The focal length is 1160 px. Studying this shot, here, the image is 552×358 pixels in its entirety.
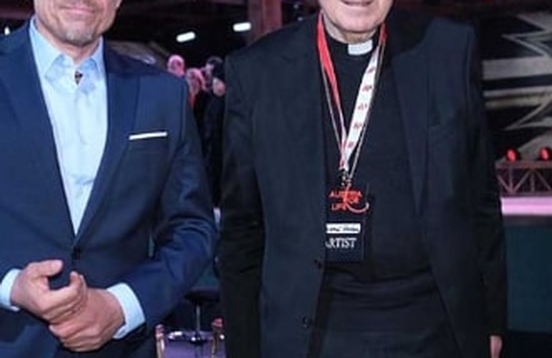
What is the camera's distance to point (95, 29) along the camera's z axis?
2.07 m

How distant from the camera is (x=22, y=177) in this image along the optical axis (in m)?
2.01

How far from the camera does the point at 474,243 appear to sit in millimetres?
2098

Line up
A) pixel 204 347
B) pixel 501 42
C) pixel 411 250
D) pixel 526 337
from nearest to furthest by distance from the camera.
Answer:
pixel 411 250, pixel 526 337, pixel 204 347, pixel 501 42

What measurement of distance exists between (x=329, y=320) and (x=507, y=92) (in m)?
13.2

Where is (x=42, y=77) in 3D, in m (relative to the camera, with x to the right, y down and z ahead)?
(-0.41, -0.18, 2.10)

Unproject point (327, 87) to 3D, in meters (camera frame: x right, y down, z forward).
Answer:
(0.10, -0.17, 2.13)

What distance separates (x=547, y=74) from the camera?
14.3 m

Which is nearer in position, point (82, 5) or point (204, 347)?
point (82, 5)

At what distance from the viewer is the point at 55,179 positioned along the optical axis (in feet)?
6.61

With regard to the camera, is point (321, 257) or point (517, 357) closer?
point (321, 257)

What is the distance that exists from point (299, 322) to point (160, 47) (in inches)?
574

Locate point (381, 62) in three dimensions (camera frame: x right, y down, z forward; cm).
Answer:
(19, -21, 211)

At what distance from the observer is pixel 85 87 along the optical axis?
83.4 inches

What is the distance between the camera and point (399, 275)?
2017mm

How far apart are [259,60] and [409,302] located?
531mm

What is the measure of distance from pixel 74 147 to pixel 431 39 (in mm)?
672

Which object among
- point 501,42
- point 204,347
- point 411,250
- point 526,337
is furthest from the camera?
point 501,42

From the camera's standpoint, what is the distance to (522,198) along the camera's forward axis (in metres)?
12.0

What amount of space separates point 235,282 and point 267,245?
0.13 m

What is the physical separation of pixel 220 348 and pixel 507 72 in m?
7.69

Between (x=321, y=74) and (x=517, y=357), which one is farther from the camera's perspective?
(x=517, y=357)

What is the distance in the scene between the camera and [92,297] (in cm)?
196
